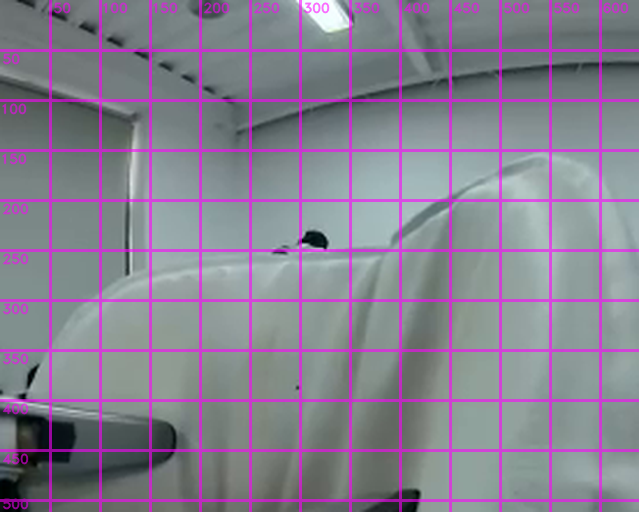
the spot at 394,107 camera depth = 9 feet
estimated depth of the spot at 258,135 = 12 feet
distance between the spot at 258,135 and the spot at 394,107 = 5 feet
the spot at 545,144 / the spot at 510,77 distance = 2 feet
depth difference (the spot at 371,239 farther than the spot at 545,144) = 2 feet
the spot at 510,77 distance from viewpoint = 8 feet
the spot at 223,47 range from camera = 9 feet
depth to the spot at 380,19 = 8 feet
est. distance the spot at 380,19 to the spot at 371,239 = 5 feet
